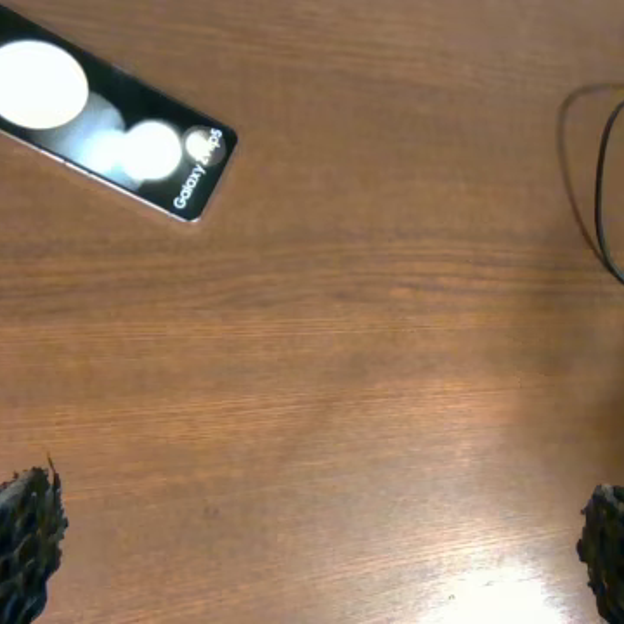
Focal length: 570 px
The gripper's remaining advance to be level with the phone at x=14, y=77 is 28.0 cm.
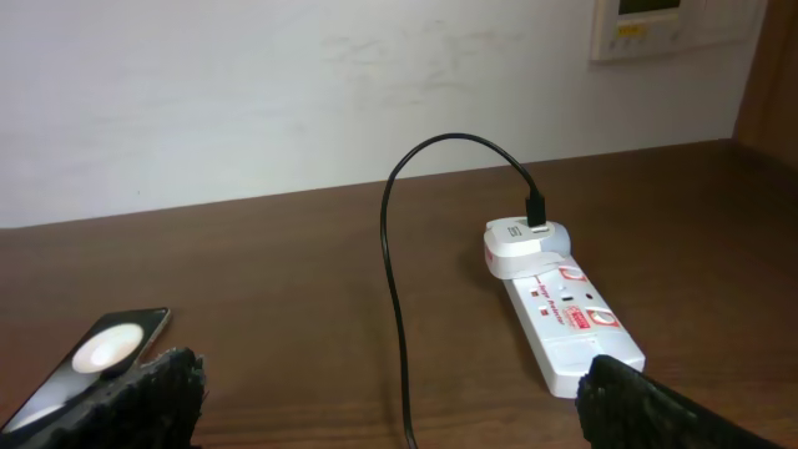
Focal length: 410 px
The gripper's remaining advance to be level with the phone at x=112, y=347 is 20.3 cm.
